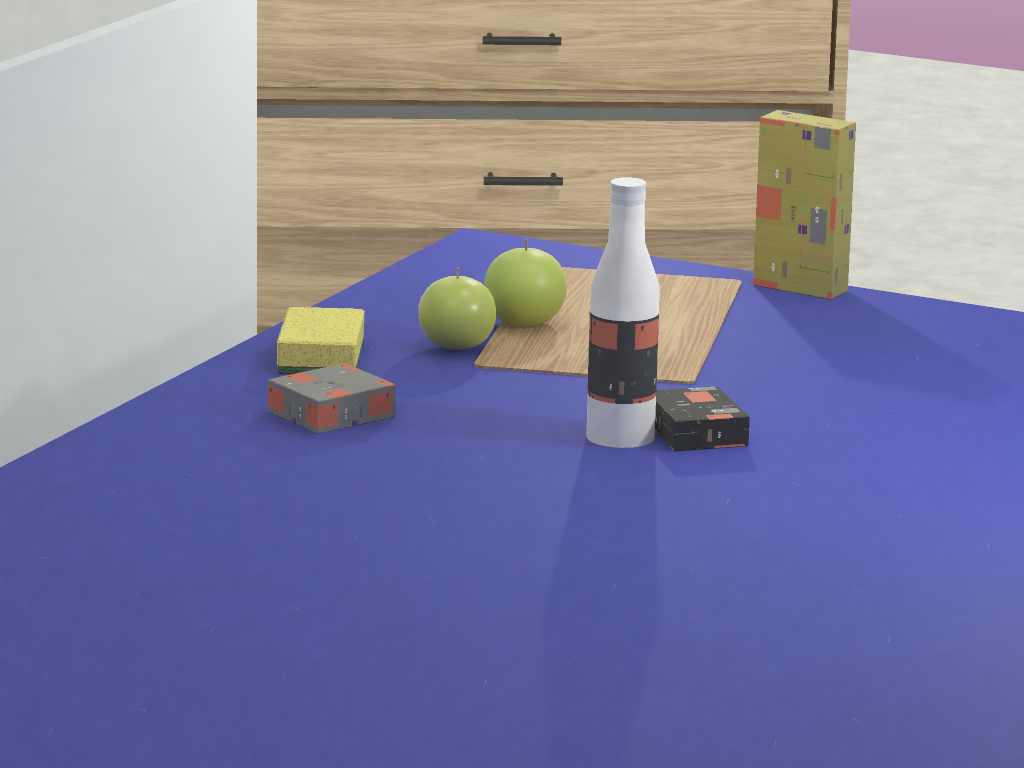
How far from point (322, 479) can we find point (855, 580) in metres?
0.48

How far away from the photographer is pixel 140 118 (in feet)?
12.76

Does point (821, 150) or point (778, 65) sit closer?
point (821, 150)

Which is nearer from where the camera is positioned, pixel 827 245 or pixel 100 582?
pixel 100 582

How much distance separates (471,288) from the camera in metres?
3.58

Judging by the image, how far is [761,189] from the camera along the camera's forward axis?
3804mm

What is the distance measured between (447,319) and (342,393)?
0.715 ft

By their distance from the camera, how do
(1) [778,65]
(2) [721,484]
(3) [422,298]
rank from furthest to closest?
(1) [778,65] > (3) [422,298] > (2) [721,484]

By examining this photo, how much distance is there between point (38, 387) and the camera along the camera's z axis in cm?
378.9

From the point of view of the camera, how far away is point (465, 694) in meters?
2.81

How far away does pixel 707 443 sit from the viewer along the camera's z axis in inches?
131.74

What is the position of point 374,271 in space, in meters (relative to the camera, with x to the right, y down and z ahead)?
(-0.184, -0.151, 5.148)

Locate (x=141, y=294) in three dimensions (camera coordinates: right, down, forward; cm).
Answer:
(-38.0, -9.2, 394.4)

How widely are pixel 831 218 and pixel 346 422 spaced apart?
2.075 feet

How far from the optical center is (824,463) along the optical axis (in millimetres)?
3319

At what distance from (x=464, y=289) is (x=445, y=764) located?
3.137 feet

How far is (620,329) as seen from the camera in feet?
10.88
